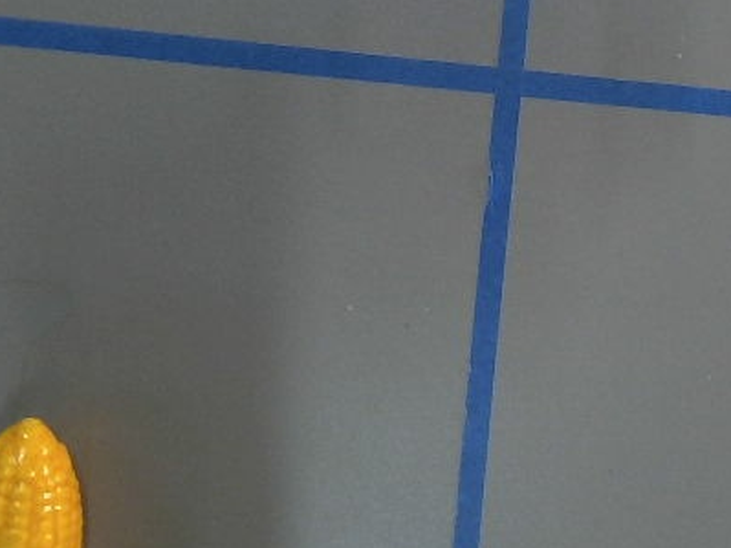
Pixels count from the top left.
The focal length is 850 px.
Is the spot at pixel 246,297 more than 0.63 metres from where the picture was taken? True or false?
False.
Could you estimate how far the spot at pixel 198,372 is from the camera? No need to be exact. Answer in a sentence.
The camera is separated from the spot at pixel 198,372 by 0.33 metres.
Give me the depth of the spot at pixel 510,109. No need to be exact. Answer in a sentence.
From the viewpoint of this photo, the spot at pixel 510,109 is 0.31 metres away.
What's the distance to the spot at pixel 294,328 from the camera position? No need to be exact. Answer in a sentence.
From the lens, the spot at pixel 294,328 is about 0.32 metres away.
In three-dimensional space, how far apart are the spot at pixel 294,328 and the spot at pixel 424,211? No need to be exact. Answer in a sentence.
distance from the spot at pixel 294,328 to the spot at pixel 424,211 is roughly 0.07 metres
